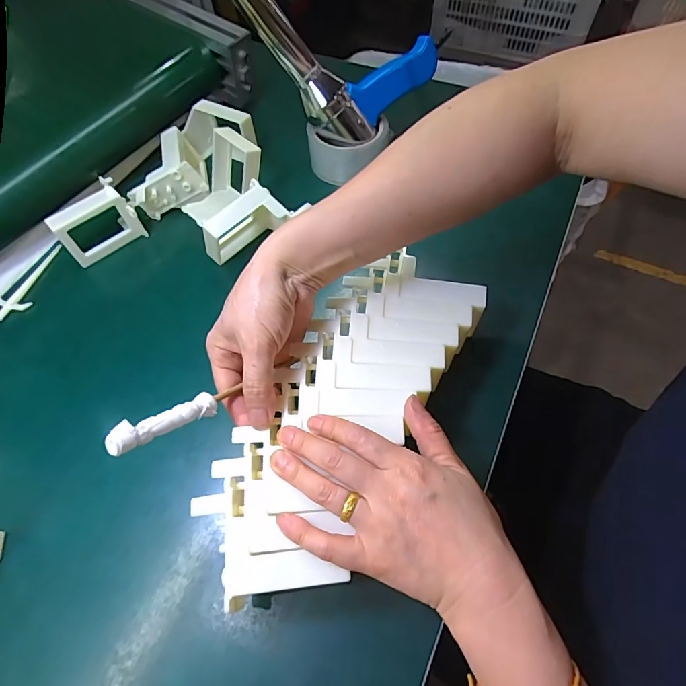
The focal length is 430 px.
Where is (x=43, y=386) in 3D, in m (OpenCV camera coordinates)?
(-0.282, 0.041, 0.403)

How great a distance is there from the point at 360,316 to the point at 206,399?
135mm

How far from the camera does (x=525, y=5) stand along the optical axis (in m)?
1.452

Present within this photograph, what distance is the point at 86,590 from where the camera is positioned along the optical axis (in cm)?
30.7

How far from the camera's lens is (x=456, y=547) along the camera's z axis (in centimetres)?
24.2

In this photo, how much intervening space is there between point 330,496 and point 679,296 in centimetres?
155.1

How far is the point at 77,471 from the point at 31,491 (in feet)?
0.117

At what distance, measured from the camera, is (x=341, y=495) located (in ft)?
0.844

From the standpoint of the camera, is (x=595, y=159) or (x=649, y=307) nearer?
(x=595, y=159)

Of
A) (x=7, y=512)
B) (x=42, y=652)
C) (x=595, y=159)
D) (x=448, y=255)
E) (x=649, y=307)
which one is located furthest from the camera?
(x=649, y=307)

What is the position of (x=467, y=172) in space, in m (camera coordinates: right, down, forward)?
(0.080, -0.109, 0.274)

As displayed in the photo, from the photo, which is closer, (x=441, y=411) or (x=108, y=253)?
(x=441, y=411)

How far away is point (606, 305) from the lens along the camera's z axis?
1.363 meters

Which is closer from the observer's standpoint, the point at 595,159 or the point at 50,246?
the point at 595,159

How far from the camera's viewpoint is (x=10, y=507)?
0.339 metres

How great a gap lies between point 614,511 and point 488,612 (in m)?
0.112

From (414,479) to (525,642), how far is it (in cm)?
9.7

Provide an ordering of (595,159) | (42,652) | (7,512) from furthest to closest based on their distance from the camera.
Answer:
(7,512), (42,652), (595,159)

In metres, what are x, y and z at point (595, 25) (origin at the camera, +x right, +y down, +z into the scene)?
(0.874, -1.098, 1.484)

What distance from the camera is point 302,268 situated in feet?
0.982

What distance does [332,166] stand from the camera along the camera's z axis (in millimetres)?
501

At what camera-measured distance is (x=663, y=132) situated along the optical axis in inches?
8.25

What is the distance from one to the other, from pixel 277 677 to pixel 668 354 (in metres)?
1.430
